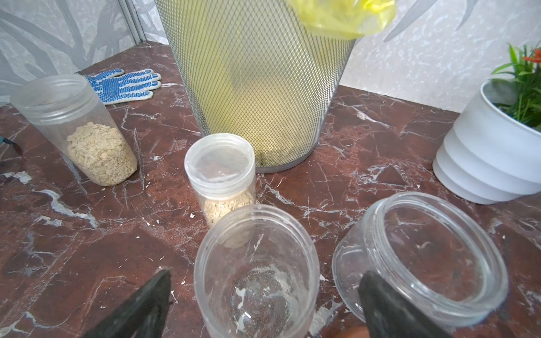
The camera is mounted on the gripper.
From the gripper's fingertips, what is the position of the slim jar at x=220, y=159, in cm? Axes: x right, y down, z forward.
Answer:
-3.5, -5.9, 5.7
